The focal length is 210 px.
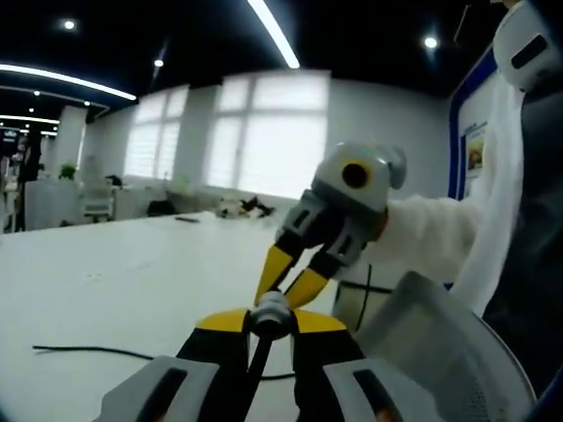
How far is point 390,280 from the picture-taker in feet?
7.355

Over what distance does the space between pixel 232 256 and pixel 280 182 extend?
1.702m

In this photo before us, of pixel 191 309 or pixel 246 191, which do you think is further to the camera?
pixel 246 191

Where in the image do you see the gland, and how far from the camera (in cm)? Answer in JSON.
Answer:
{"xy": [272, 317], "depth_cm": 9.4}

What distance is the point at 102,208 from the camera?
2172 mm

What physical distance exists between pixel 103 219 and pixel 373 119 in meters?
3.740

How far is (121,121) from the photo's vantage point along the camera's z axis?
10.592 feet

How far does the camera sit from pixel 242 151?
2.561 metres

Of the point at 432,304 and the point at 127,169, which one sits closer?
the point at 432,304

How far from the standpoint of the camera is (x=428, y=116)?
6.183 feet

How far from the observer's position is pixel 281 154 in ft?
7.980

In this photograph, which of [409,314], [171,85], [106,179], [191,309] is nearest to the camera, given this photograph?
[409,314]

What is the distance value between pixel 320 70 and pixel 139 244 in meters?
2.624

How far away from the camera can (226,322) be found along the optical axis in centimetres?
8.7

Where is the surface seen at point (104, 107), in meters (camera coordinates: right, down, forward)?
(-4.046, -2.457, 3.254)

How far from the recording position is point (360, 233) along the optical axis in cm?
20.4

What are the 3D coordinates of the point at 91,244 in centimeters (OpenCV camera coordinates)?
(-74.7, 13.2, 59.1)

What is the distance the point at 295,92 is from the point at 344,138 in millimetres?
830
